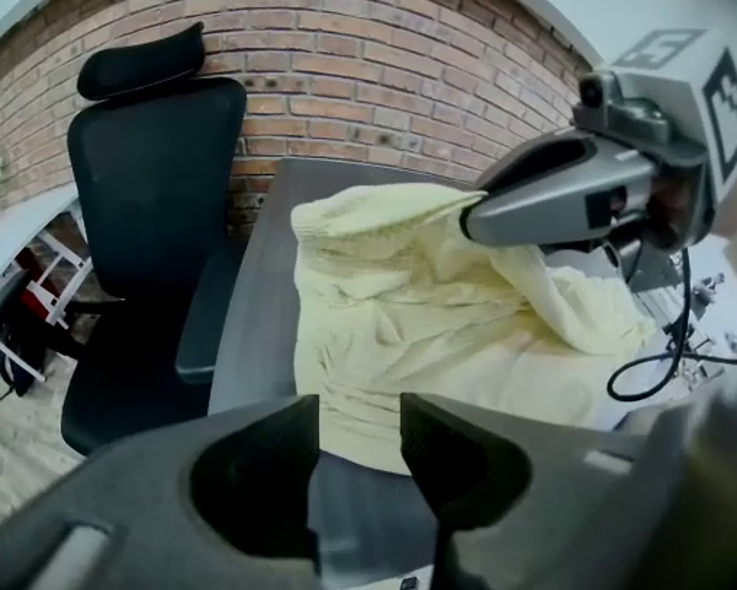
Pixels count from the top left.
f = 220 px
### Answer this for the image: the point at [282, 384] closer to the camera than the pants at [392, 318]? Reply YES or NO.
YES

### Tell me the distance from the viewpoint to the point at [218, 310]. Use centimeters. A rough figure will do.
21 cm

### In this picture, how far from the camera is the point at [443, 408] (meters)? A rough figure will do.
0.07 m

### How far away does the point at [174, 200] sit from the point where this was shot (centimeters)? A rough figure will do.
39 cm

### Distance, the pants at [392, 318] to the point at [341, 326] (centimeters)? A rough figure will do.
5 cm

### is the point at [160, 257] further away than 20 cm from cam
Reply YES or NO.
YES

